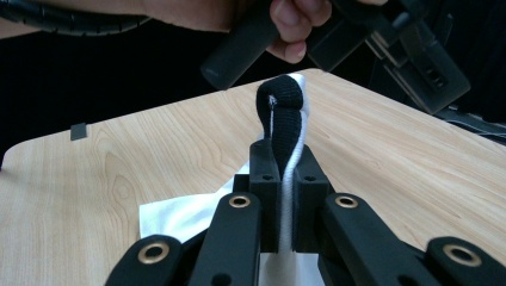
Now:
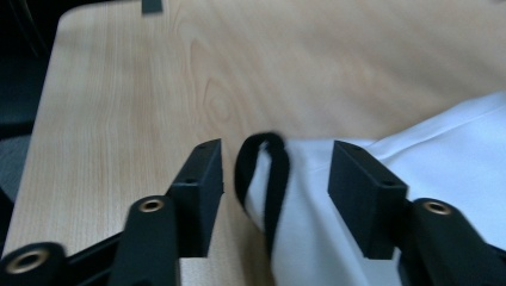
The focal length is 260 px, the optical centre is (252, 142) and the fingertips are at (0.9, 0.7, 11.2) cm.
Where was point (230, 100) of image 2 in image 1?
[130, 186]
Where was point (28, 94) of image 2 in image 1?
out of view
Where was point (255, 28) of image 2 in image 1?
[150, 137]
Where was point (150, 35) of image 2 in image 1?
[77, 152]
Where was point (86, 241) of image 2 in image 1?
out of view
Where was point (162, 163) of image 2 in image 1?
[82, 230]
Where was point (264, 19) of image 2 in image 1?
[156, 131]
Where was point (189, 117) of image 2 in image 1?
[101, 200]
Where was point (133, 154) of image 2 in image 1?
[62, 229]
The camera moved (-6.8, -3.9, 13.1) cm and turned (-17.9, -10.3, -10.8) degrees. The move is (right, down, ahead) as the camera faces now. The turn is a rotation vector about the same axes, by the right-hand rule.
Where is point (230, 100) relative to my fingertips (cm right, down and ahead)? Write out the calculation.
Match in image 1: (130, 186)
Lens distortion: small
Corrected for the turn = (130, 186) rotated by (17.9, 10.3, 10.8) degrees = (184, 86)
Parallax in x = 184 - 230 = -46 px
Pixels from centre = 184 - 252 = -68 px
Depth = (focal length * move right - pixels from centre * move ahead) / parallax = (260 * (-6.8) - (-68) * 13.1) / (-46) = (-1768 - (-890.8)) / (-46) = -877.2 / (-46) = 19.1 cm
Right of the camera = (x - centre x) * depth / focal length = (230 - 252) * 19.1 / 260 = -1.6 cm
Down from the camera = (y - centre y) * depth / focal length = (100 - 142) * 19.1 / 260 = -3.1 cm
Offset = (right, down, depth) - fingertips = (-1.6, -3.1, 19.1) - (0.9, 0.7, 11.2) = (-2.5, -3.8, 7.9) cm
If I closed now, would that point be between the fingertips? no
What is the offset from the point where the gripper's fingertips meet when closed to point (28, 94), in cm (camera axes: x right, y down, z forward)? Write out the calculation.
Match in image 1: out of view, so can't triangulate
Depth by eye ≈ 21.1 cm
Right of the camera ≈ -18.4 cm
Down from the camera ≈ -3.9 cm
Offset = (right, down, depth) - fingertips = (-18.4, -3.9, 21.1) - (0.9, 0.7, 11.2) = (-19.3, -4.6, 9.9) cm
If I closed now, would that point be between the fingertips? no
